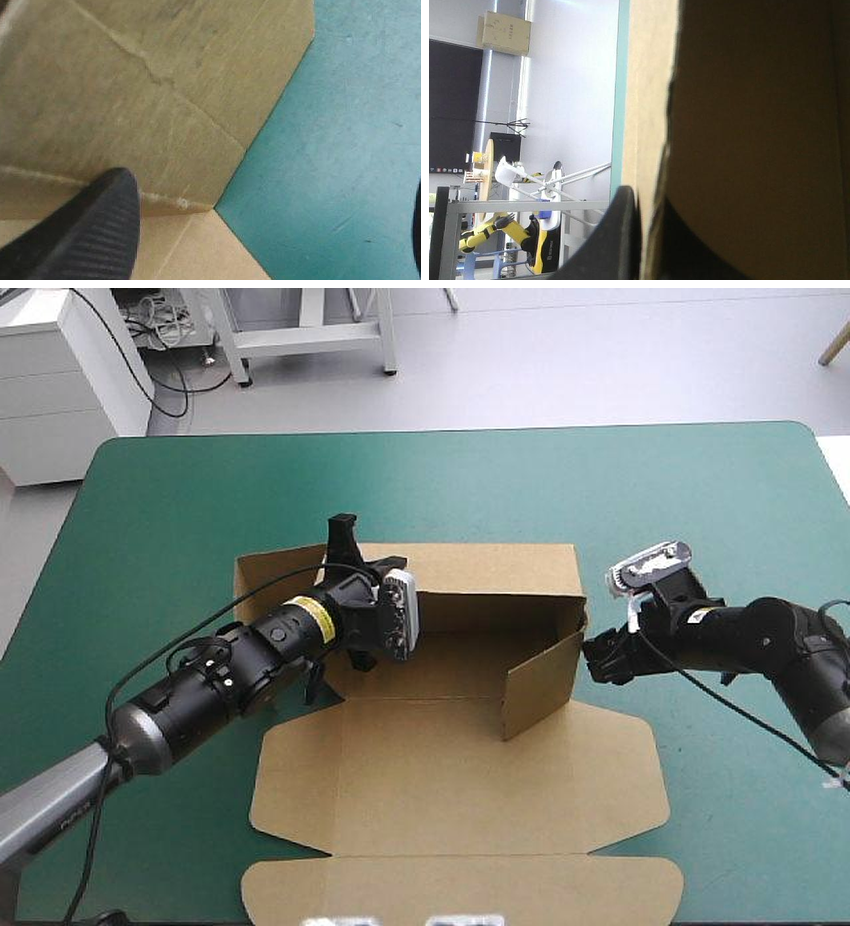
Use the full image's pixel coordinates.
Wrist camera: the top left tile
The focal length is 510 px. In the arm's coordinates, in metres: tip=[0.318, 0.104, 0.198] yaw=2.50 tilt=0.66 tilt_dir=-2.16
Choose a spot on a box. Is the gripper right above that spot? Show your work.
Box: at (161, 22)
Going straight down, the gripper lands at: (279, 216)
Gap right in the picture ≈ -0.025 m
Gap up in the picture ≈ 0.039 m
Picture right, in the arm's axes = (cos(yaw), sin(yaw)) = (cos(2.50), sin(2.50)) = (-0.801, 0.598)
Picture up, in the arm's axes = (-sin(yaw), cos(yaw)) = (-0.598, -0.801)
Move = gap right · picture right + gap up · picture up = -0.025 · (-0.801, 0.598) + 0.039 · (-0.598, -0.801) = (-0.003, -0.046) m
New position = tip + move = (0.318, 0.104) + (-0.003, -0.046) = (0.315, 0.058) m
Length of the move = √((-0.003)² + (-0.046)²) = 0.046 m
Lined up (within 0.02 m)? 0.046 ≥ 0.02, so no
